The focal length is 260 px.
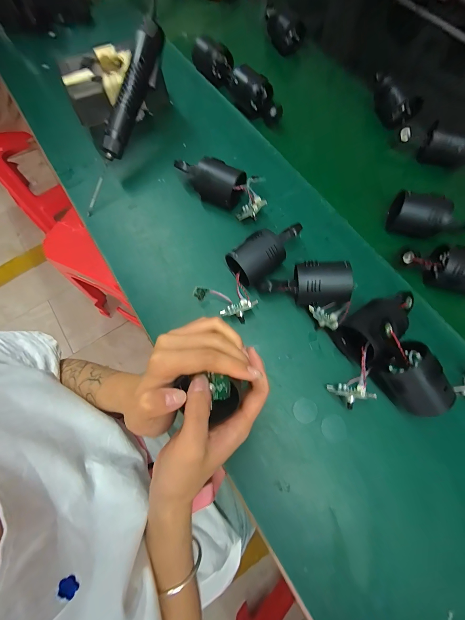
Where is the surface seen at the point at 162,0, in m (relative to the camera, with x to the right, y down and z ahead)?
(-0.184, -0.815, 0.695)

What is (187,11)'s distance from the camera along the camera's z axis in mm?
735

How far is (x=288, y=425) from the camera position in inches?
12.61

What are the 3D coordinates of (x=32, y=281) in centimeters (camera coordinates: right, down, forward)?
(-94.1, -13.3, 124.2)

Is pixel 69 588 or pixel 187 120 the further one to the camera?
pixel 187 120

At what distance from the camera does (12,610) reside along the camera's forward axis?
0.15 m

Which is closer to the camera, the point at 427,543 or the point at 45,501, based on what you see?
the point at 45,501

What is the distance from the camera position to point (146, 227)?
41.8 cm

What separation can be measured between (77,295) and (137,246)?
97.2cm

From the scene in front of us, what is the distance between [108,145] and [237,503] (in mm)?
598

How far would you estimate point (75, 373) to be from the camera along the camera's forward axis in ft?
1.11

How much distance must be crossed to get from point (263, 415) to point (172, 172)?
40.9 centimetres

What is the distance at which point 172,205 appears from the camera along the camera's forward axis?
42.9 centimetres

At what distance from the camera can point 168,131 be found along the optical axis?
0.49 meters

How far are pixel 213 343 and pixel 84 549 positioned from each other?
0.19m

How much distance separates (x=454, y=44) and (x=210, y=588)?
46.83 inches

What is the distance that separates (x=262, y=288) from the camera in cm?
34.6

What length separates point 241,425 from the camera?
0.22m

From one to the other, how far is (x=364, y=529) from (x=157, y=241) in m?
0.45

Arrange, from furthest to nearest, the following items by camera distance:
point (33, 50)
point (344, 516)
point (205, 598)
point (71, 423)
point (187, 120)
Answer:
point (33, 50), point (187, 120), point (205, 598), point (344, 516), point (71, 423)

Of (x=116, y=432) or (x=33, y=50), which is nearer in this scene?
(x=116, y=432)

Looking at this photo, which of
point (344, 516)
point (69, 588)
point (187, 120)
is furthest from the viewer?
point (187, 120)

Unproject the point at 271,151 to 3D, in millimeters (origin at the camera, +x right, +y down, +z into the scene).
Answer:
(69, -284, 471)
